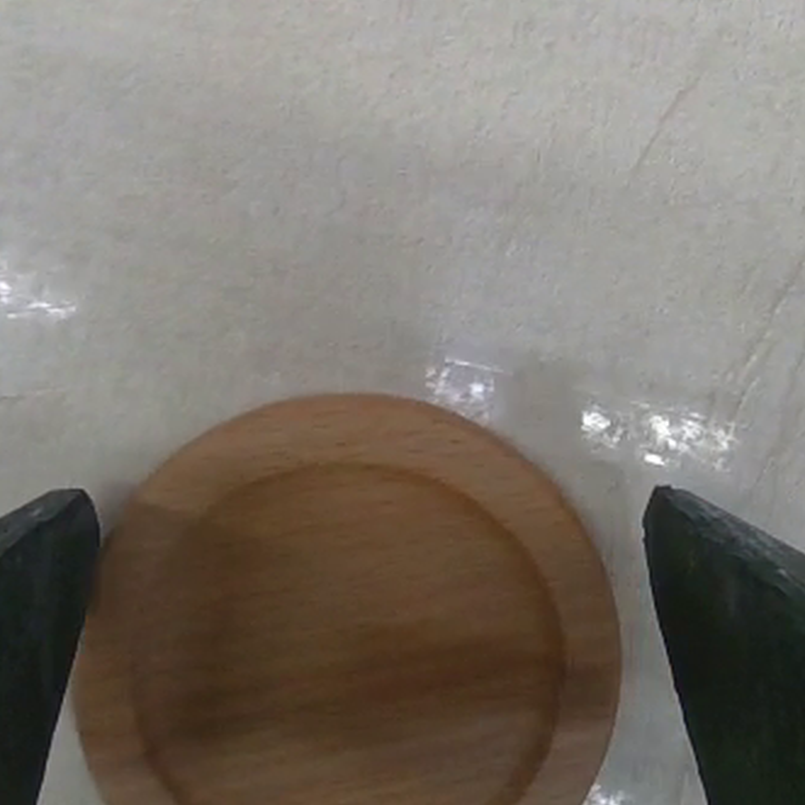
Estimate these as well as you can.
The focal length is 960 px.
What's the distance from the claw tips to the light tan round wooden coaster at pixel [348, 662]?
About 26 millimeters

